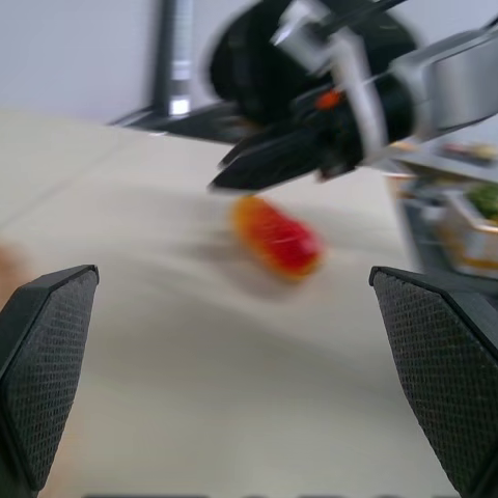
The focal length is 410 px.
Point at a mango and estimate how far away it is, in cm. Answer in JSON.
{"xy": [277, 238], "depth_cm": 33.1}
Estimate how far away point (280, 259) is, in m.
0.329
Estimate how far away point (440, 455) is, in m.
0.074
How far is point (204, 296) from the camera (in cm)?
30.9
